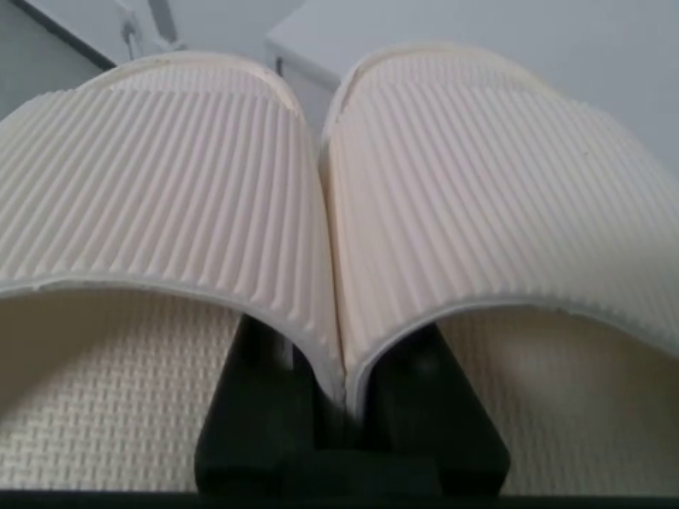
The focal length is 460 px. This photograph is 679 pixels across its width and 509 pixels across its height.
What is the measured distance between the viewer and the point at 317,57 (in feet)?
1.144

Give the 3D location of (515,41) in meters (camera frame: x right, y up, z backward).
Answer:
(0.136, 0.166, -0.371)

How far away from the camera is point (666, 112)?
33.3cm

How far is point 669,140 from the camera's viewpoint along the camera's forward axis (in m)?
0.319

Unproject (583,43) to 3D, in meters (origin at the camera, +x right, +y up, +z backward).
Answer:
(0.187, 0.164, -0.374)

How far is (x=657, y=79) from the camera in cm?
35.1

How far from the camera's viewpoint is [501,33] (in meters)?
0.376

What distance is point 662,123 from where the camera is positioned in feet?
1.072

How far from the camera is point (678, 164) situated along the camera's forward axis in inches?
12.10

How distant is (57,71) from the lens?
1.454 meters

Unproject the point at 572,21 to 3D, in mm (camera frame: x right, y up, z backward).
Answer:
(187, 189, -390)

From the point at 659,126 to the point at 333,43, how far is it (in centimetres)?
23.3

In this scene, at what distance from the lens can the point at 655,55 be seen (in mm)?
366

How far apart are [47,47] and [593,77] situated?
175.0 centimetres
